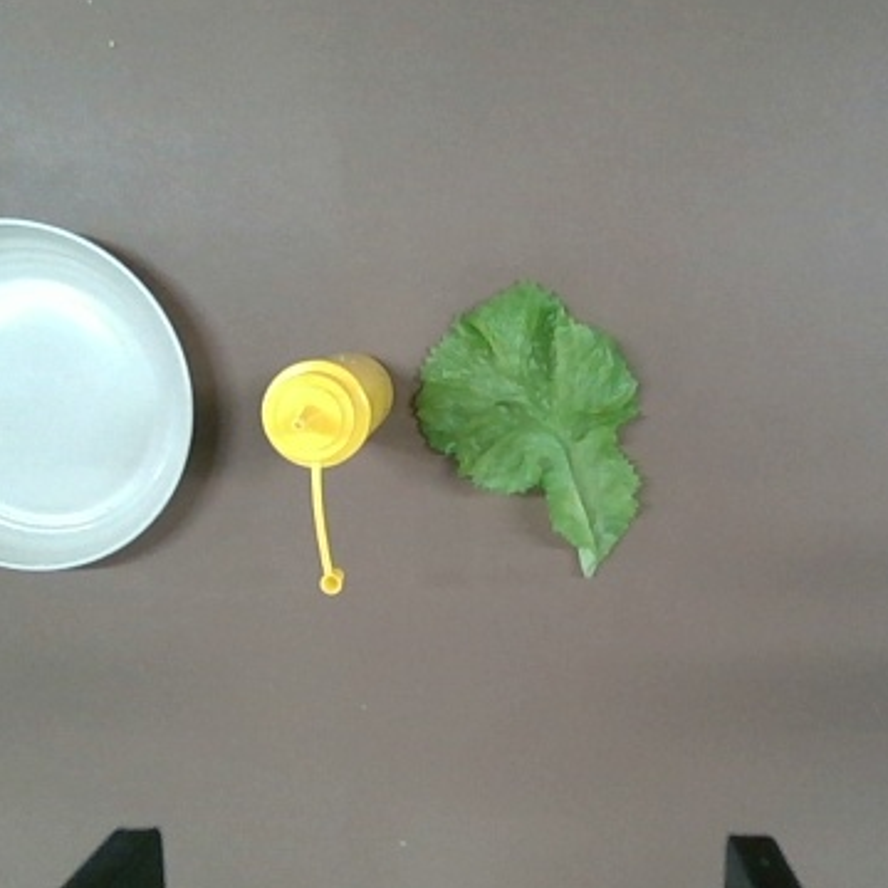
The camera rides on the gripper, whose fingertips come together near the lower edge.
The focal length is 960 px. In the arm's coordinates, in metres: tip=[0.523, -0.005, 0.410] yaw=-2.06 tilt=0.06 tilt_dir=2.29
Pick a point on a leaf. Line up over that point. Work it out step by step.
Leaf: pixel (528, 392)
Where the gripper would land: (505, 490)
Gap right in the image ≈ 0.014 m
Gap up in the image ≈ 0.059 m
Image right, in the arm's axes = (cos(yaw), sin(yaw)) = (cos(-2.06), sin(-2.06)) = (-0.470, -0.883)
Image up, in the arm's axes = (-sin(yaw), cos(yaw)) = (0.883, -0.470)
Move = gap right · image right + gap up · image up = 0.014 · (-0.470, -0.883) + 0.059 · (0.883, -0.470) = (0.046, -0.040) m
New position = tip + move = (0.523, -0.005) + (0.046, -0.040) = (0.569, -0.045) m
Distance to move = √(0.046² + (-0.040)²) = 0.061 m
Lined up already (within 0.02 m)? 0.061 ≥ 0.02, so no
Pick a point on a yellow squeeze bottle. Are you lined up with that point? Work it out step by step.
Yellow squeeze bottle: pixel (330, 404)
Where the gripper would land: (505, 490)
Gap right in the image ≈ -0.071 m
Gap up in the image ≈ 0.062 m
Image right, in the arm's axes = (cos(yaw), sin(yaw)) = (cos(-2.06), sin(-2.06)) = (-0.470, -0.883)
Image up, in the arm's axes = (-sin(yaw), cos(yaw)) = (0.883, -0.470)
Move = gap right · image right + gap up · image up = -0.071 · (-0.470, -0.883) + 0.062 · (0.883, -0.470) = (0.088, 0.034) m
New position = tip + move = (0.523, -0.005) + (0.088, 0.034) = (0.611, 0.029) m
Distance to move = √(0.088² + 0.034²) = 0.094 m
Lined up (within 0.02 m)? 0.094 ≥ 0.02, so no
